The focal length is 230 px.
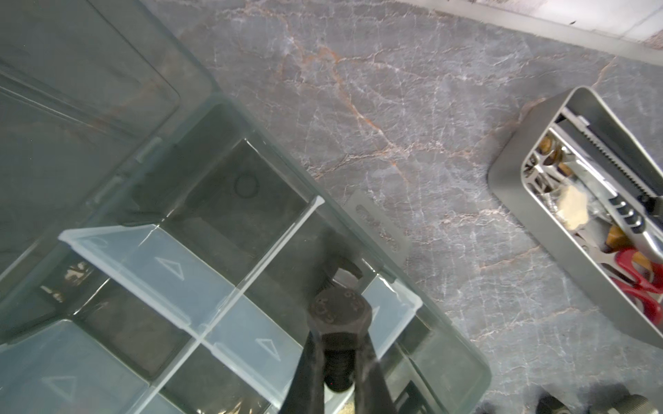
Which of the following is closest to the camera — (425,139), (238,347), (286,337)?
(238,347)

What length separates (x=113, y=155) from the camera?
0.137 m

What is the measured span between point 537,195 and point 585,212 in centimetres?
4.2

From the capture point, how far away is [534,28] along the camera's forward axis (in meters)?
0.201

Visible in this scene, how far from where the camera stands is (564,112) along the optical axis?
6.61 inches

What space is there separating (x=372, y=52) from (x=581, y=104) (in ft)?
0.512

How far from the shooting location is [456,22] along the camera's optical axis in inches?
7.06

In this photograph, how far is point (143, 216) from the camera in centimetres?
12.2

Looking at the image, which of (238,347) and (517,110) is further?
(517,110)

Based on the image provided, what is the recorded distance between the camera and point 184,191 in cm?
14.0

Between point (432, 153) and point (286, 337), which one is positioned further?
point (432, 153)

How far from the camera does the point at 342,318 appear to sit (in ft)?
0.266

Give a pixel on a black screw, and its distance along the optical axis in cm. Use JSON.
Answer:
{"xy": [338, 313], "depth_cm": 8.2}

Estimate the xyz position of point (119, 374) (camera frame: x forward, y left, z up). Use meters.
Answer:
(0.129, 0.122, -0.088)

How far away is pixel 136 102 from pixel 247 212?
89 mm

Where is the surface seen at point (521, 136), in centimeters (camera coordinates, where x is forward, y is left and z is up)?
(17.4, -13.7, 4.8)

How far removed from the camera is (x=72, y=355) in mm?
118

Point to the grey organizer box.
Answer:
(463, 361)

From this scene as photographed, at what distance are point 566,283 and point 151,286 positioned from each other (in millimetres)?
285
